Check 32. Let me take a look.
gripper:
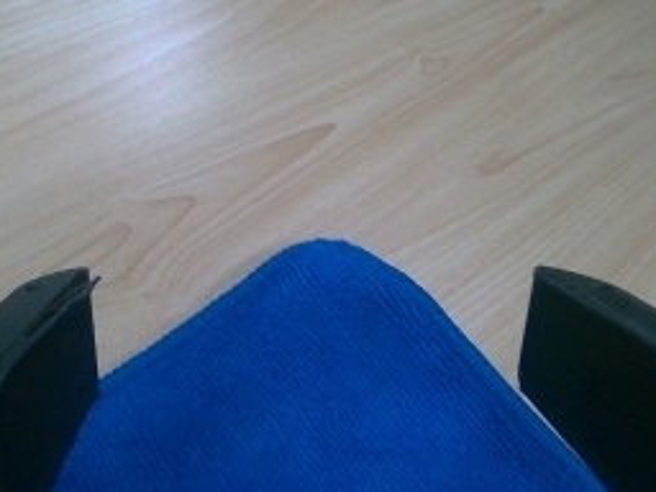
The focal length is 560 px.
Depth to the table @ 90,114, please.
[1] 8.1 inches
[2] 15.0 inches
[1] 8.1 inches
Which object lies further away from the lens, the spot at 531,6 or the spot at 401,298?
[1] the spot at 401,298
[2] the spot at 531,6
[2] the spot at 531,6
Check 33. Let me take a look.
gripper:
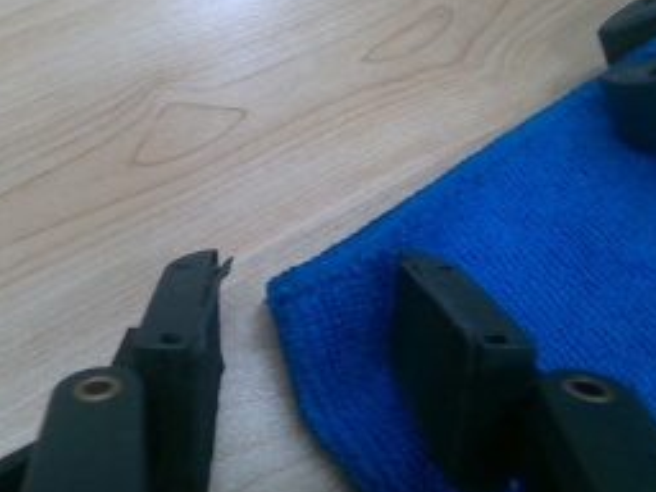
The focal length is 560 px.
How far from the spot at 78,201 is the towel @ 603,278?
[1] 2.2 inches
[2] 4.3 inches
[2] 4.3 inches
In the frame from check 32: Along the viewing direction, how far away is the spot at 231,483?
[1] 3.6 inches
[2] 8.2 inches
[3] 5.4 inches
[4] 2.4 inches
[3] 5.4 inches
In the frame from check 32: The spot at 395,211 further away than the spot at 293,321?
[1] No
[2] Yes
[2] Yes
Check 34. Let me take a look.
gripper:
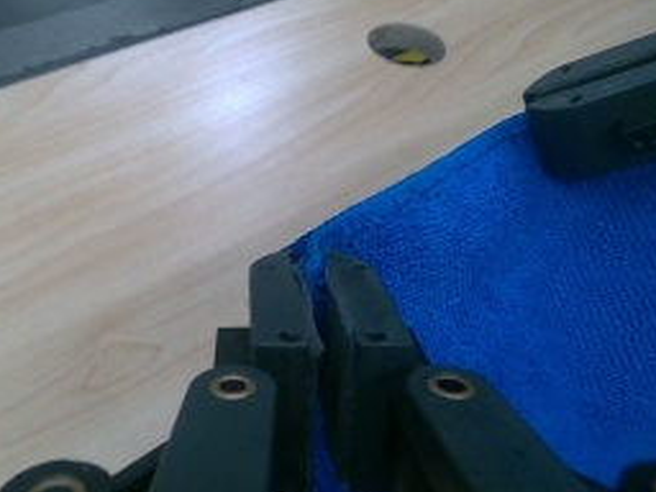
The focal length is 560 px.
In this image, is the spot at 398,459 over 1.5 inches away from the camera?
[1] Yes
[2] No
[1] Yes
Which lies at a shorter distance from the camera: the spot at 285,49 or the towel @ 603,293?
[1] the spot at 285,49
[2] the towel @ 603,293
[2] the towel @ 603,293
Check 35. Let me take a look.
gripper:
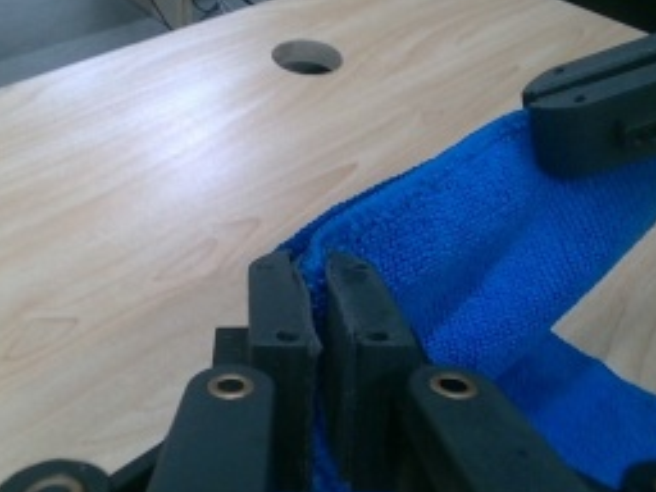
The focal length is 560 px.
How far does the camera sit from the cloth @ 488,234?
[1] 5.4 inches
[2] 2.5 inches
[1] 5.4 inches
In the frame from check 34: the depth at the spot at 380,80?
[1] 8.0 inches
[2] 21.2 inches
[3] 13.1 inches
[3] 13.1 inches
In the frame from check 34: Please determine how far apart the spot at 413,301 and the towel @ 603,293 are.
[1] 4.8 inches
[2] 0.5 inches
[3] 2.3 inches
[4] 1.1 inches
[3] 2.3 inches
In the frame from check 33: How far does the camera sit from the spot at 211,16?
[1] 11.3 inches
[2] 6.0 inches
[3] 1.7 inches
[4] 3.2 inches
[2] 6.0 inches
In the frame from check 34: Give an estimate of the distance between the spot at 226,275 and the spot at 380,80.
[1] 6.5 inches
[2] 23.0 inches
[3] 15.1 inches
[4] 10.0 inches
[1] 6.5 inches
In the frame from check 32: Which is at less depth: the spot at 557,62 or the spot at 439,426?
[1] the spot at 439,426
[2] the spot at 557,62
[1] the spot at 439,426
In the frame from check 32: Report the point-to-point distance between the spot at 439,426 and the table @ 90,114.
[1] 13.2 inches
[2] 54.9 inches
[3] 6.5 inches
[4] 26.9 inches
[3] 6.5 inches
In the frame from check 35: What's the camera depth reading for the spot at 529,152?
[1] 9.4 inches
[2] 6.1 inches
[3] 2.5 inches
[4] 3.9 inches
[2] 6.1 inches
